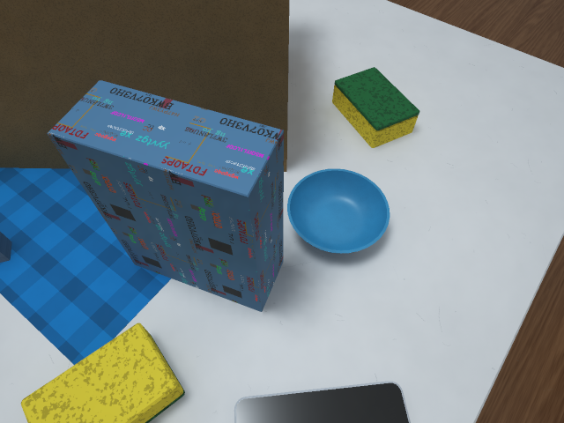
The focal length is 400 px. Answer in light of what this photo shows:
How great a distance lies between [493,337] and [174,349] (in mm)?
308

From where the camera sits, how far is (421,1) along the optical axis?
224.4 cm

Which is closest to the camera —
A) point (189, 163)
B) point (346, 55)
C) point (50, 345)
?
point (189, 163)

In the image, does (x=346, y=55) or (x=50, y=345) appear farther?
(x=346, y=55)

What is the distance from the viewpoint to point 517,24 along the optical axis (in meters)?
2.119

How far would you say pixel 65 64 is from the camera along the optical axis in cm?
38.3

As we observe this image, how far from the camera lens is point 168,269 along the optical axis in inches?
15.92

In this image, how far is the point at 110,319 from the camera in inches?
15.80

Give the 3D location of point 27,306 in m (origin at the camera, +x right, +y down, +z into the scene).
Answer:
(-0.258, 0.096, 0.409)

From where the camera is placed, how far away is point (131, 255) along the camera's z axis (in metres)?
0.412

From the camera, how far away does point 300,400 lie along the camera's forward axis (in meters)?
0.353

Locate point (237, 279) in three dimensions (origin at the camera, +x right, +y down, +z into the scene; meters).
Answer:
(-0.039, 0.061, 0.358)

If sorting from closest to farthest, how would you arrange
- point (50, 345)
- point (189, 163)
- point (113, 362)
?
point (189, 163)
point (113, 362)
point (50, 345)

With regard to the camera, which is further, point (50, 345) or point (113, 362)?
point (50, 345)

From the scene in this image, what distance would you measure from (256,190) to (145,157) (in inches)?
2.95

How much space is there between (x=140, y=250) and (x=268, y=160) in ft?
0.644

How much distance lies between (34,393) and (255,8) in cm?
36.5

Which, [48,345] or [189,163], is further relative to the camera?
[48,345]

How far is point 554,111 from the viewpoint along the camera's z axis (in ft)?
1.869

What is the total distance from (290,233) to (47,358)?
0.880ft

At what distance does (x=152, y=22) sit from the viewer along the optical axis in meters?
0.346

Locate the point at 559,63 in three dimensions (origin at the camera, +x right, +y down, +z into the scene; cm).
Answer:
(132.9, -71.2, 193.5)

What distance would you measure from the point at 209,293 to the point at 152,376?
0.101 metres
